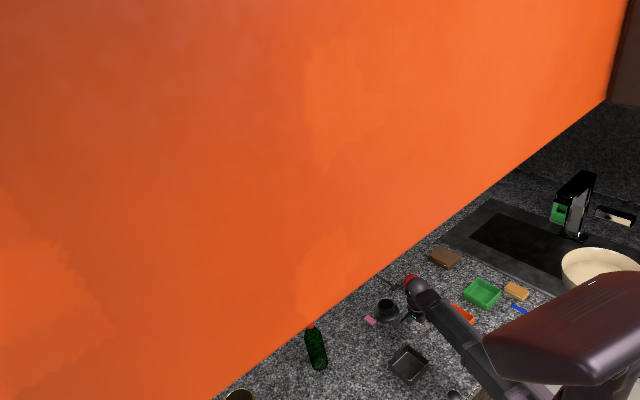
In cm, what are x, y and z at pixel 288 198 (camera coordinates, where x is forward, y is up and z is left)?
(51.7, 0.2, 4.2)

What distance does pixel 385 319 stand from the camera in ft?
4.812

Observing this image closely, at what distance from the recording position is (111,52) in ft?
1.106

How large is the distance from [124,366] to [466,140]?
2.157ft

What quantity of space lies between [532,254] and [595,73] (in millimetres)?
825

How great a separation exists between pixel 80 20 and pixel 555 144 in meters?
2.107

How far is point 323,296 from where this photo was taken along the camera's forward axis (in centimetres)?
63.3

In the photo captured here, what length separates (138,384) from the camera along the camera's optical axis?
1.538ft

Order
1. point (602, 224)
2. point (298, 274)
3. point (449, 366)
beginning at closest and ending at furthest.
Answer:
point (298, 274) → point (449, 366) → point (602, 224)

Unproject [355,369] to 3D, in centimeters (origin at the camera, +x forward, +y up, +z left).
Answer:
(133.8, -57.8, -12.1)

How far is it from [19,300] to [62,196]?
0.105 meters

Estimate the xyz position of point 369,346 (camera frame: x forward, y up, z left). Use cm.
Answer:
(140.4, -52.5, -17.7)

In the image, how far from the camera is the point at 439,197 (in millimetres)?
754

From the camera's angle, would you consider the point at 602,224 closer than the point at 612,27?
No

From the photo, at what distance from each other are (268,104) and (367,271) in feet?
1.190

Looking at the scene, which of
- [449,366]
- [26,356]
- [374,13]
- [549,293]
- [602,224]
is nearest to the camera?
[26,356]

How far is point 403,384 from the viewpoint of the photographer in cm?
126.6

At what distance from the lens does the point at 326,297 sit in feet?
2.097

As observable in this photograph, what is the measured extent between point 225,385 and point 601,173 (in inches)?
77.00

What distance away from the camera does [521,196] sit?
1989 millimetres

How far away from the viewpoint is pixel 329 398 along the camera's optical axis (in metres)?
1.267

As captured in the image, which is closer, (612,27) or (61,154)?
(61,154)
